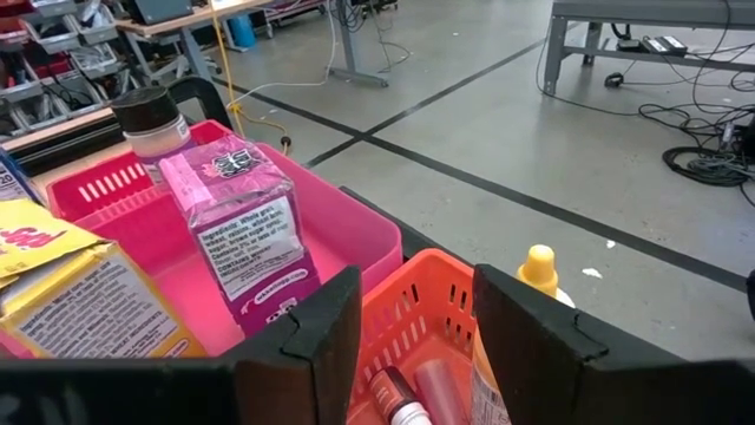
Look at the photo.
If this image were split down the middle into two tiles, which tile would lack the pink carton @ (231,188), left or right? right
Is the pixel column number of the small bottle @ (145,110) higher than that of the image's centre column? no
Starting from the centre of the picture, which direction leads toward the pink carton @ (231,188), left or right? left
